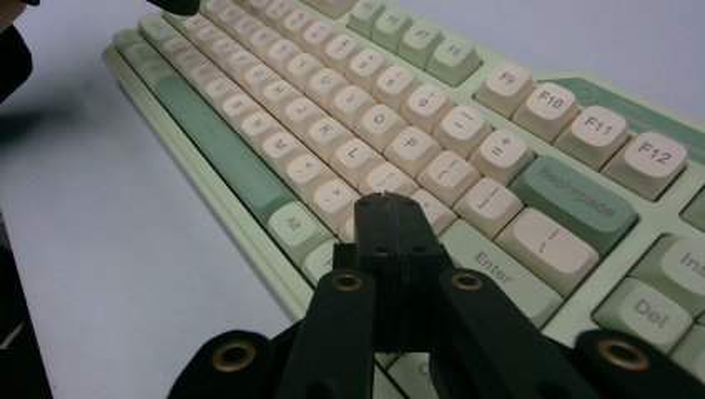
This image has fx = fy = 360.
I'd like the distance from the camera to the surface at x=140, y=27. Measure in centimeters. 23.3 cm
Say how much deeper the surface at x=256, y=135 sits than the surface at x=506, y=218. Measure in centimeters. 4.1 cm
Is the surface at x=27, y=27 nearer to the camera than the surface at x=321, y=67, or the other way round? The surface at x=321, y=67
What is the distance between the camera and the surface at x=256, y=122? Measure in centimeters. 16.7 cm
